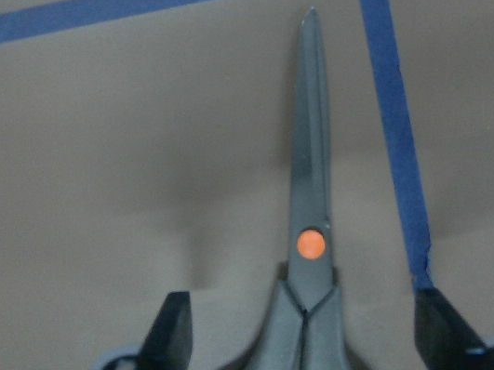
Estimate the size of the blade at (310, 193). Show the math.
Real size ≈ 10.8 cm
Edges: (310, 10), (310, 309)
Apparent size = 309 − 10 = 299 px
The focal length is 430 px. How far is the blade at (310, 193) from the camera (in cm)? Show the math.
Depth = focal length × real size / apparent size = 430 × 10.8 / 299 = 15.5 cm
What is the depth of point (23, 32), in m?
0.155
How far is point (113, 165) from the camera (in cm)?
15.8
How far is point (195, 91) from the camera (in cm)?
15.6
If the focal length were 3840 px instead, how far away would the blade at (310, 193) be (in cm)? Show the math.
Depth = focal length × real size / apparent size = 3840 × 10.8 / 299 = 138.7 cm
